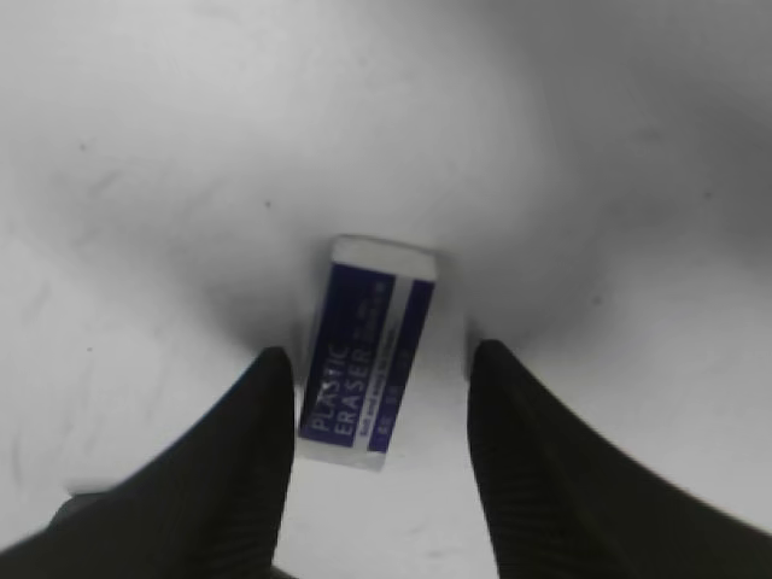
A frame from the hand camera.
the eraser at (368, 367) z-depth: 4 inches
